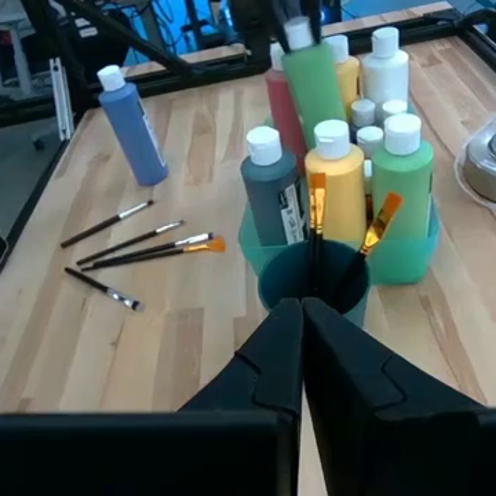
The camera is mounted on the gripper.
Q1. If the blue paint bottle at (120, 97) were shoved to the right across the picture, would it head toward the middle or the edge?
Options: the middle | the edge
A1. the middle

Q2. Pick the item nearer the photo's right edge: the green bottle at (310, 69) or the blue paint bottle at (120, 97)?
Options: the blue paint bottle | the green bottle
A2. the green bottle

